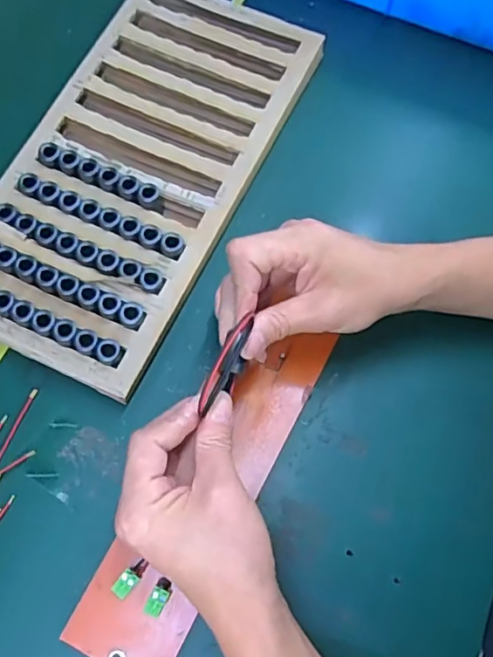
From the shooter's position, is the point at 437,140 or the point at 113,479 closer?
the point at 113,479

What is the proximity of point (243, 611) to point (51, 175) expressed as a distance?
0.35 meters

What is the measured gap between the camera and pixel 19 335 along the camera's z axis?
0.40m

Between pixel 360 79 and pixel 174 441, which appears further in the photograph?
pixel 360 79

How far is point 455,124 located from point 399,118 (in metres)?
0.05

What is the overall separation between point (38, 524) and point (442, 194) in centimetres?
46.3

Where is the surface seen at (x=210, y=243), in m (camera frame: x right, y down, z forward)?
(-0.029, -0.062, 0.437)

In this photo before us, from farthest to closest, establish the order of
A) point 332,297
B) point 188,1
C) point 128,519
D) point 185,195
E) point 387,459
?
point 188,1 > point 185,195 > point 387,459 > point 332,297 > point 128,519

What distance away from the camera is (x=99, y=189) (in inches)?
17.59

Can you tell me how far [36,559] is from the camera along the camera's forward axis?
36.4 centimetres

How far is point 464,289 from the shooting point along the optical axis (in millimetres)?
390

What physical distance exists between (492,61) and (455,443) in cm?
35.1

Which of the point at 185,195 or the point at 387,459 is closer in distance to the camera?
the point at 387,459

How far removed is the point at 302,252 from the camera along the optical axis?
1.136 ft

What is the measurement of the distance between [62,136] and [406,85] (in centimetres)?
30.2

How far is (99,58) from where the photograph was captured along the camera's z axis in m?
0.49

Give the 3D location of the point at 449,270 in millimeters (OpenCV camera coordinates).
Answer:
(130, -35, 383)

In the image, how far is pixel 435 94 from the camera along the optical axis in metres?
0.54

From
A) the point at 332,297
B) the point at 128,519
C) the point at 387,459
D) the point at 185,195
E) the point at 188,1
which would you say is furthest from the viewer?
the point at 188,1

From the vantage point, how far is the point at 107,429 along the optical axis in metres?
0.40

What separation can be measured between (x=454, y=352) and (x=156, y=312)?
22.3 centimetres

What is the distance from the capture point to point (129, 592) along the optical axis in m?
0.34

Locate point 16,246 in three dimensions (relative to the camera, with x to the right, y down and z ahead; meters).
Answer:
(-0.174, -0.060, 0.420)
